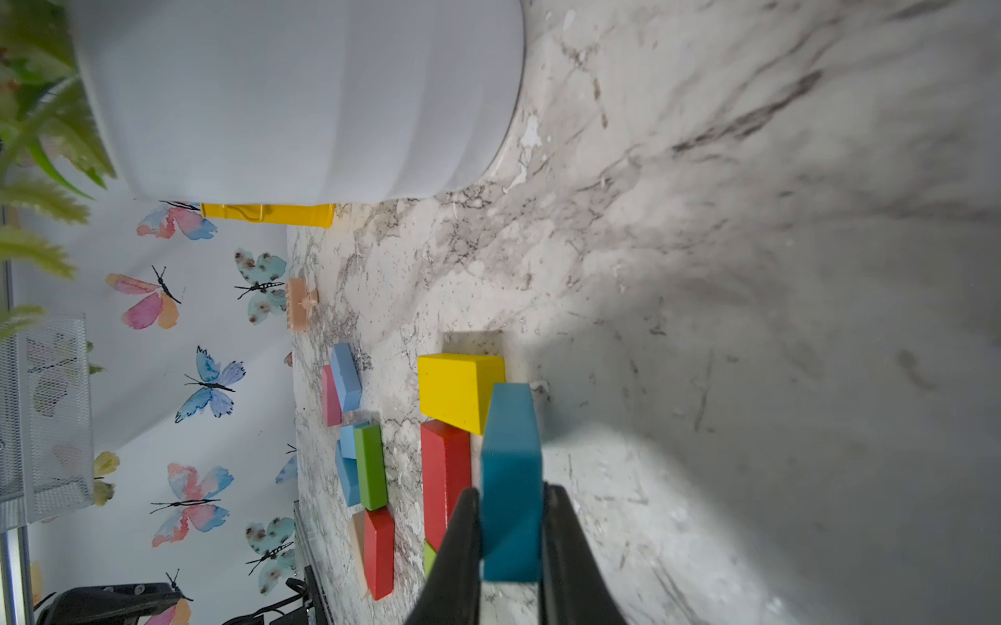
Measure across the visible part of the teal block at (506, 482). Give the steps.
Real size ≈ 1.5 cm
Endpoints: (482, 482), (542, 483)
Size in pixels = √((542 - 482)² + (483 - 482)²) = 60 px
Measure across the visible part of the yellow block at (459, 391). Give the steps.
Real size ≈ 3.2 cm
Endpoints: (458, 427), (462, 354)
Size in pixels = √((462 - 458)² + (427 - 354)²) = 73 px
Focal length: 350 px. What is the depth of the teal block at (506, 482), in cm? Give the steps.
Distance = focal length × real size / size in pixels = 350 × 1.5 / 60 = 8.8 cm
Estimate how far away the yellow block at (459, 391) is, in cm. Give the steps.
Distance = focal length × real size / size in pixels = 350 × 3.2 / 73 = 15.3 cm
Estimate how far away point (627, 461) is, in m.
0.109
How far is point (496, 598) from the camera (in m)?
0.170
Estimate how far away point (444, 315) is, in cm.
19.9
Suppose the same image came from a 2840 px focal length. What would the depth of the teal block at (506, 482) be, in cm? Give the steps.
Distance = focal length × real size / size in pixels = 2840 × 1.5 / 60 = 71.0 cm
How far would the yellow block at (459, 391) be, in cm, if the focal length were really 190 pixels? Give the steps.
Distance = focal length × real size / size in pixels = 190 × 3.2 / 73 = 8.3 cm
